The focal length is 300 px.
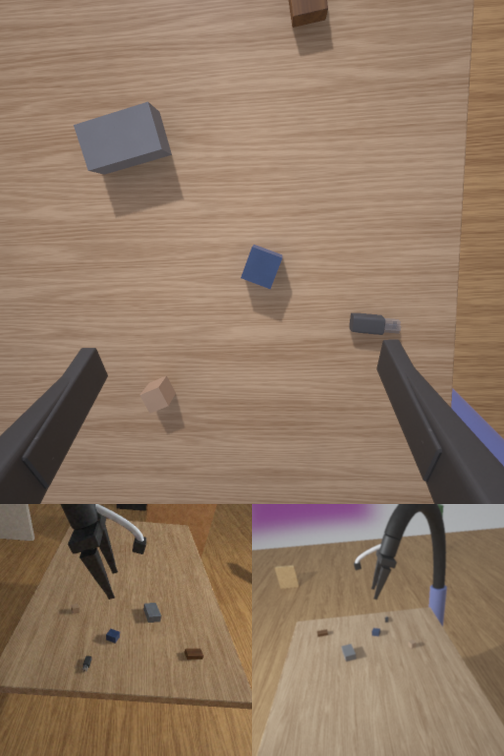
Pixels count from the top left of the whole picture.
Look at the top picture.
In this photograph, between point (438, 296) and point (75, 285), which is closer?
point (438, 296)

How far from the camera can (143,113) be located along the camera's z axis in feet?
0.833

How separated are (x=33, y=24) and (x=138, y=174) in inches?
6.26

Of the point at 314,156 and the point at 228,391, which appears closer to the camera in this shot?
the point at 314,156

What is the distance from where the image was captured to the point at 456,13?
0.803 feet

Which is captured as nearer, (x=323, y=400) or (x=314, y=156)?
(x=314, y=156)

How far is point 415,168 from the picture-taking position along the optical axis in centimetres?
26.2

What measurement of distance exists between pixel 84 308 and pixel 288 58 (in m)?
0.308

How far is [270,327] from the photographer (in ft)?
0.957

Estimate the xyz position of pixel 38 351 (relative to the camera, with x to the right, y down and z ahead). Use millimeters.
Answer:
(-227, 107, 319)

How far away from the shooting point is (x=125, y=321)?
0.305 metres

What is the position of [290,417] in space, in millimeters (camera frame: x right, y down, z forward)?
(40, 171, 301)

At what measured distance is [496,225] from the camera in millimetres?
898

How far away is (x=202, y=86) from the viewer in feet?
0.887

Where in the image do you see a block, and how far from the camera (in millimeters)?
(261, 266), 263 millimeters

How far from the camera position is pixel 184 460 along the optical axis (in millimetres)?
319

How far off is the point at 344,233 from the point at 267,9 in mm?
203

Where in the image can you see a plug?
[373,324]

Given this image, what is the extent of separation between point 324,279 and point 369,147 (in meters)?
0.125
